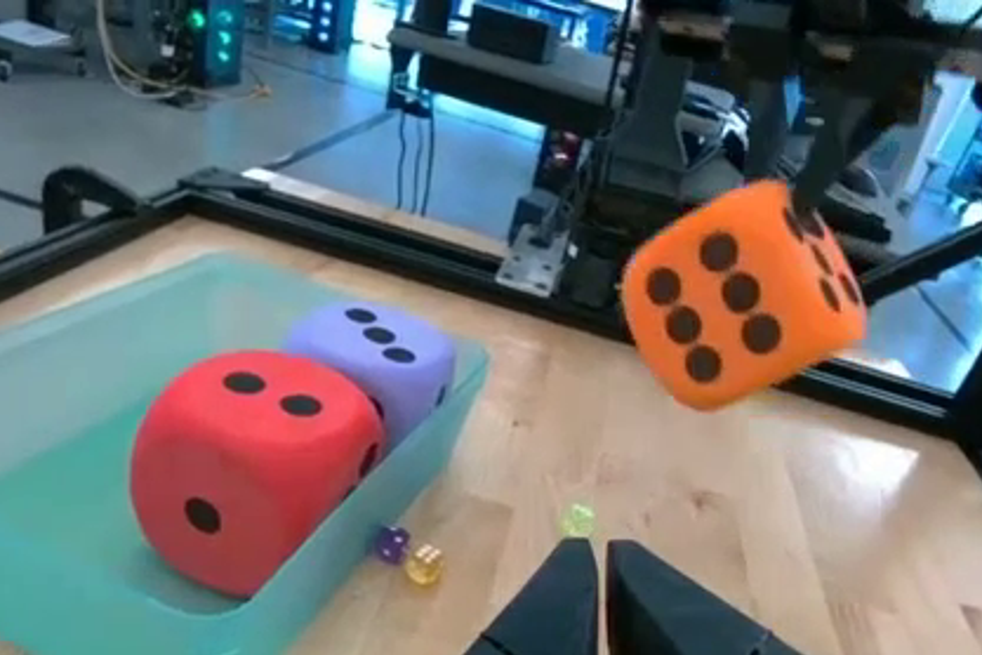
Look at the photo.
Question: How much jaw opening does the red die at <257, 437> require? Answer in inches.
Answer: 4.0 inches

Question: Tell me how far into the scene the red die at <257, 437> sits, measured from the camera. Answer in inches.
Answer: 11.6 inches

